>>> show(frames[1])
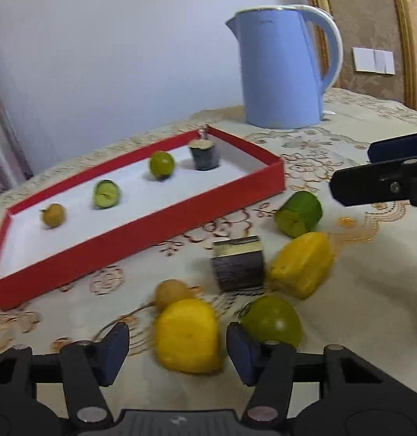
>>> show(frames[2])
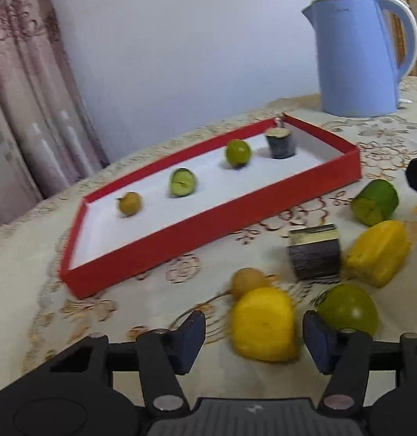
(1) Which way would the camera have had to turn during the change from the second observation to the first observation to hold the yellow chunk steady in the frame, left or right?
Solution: left
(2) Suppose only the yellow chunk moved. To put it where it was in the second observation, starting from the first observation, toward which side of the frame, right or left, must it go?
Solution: right
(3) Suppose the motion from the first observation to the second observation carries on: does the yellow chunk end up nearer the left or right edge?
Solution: right
